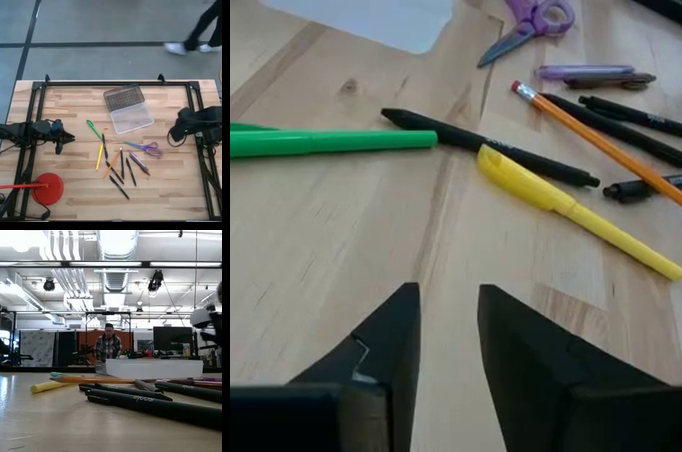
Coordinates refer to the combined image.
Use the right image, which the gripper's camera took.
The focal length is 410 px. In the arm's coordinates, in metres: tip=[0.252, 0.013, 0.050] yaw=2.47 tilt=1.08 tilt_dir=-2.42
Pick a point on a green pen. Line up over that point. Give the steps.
Green pen: pixel (298, 141)
Going straight down, the gripper lands at: (390, 377)
Error right in the picture ≈ -0.055 m
Error up in the picture ≈ 0.104 m
Picture right, in the arm's axes = (cos(yaw), sin(yaw)) = (cos(2.47), sin(2.47)) = (-0.783, 0.622)
Picture up, in the arm's axes = (-sin(yaw), cos(yaw)) = (-0.622, -0.783)
Move = error right × picture right + error up × picture up = -0.055 × (-0.783, 0.622) + 0.104 × (-0.622, -0.783) = (-0.022, -0.116) m
Goal = tip + move = (0.252, 0.013) + (-0.022, -0.116) = (0.230, -0.103) m
Distance to move = √((-0.022)² + (-0.116)²) = 0.118 m
Already lined up (within 0.02 m)? 0.118 ≥ 0.02, so no
